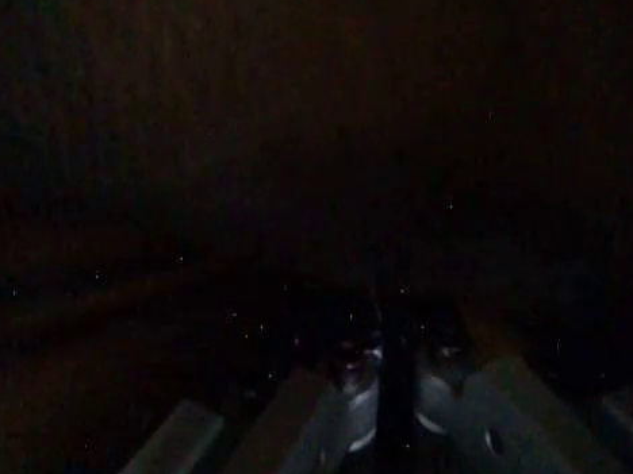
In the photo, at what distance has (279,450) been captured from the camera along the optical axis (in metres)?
0.07

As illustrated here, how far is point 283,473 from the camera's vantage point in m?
0.06

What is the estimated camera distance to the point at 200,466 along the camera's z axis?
69mm

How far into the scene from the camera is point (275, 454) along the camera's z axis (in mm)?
66

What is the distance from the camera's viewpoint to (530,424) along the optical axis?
6.5 cm

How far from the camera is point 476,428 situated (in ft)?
0.26

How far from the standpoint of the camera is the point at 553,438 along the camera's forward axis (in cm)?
6.3
